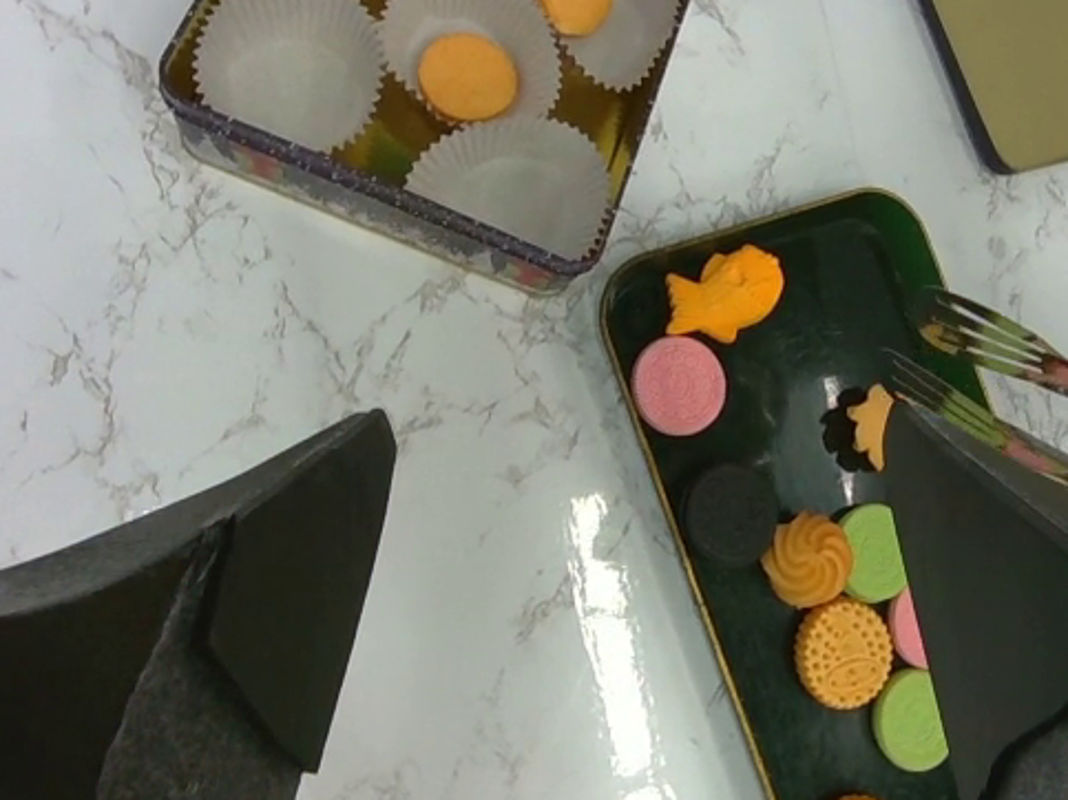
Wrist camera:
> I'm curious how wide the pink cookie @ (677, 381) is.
0.044 m
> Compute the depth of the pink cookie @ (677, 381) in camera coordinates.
0.387 m
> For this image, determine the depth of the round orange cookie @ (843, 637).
0.388 m
